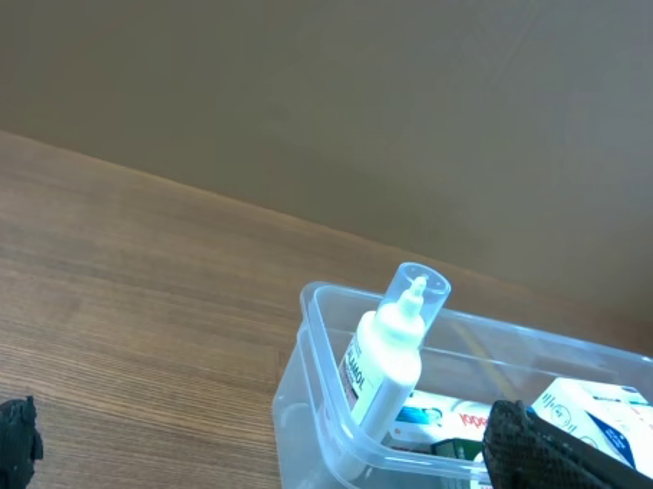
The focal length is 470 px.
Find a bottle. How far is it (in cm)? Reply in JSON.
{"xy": [382, 360], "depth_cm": 24.6}
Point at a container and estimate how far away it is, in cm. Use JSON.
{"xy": [494, 360], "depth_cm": 35.3}
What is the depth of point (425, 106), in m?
0.564
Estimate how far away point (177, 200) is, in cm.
56.9
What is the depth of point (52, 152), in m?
0.570
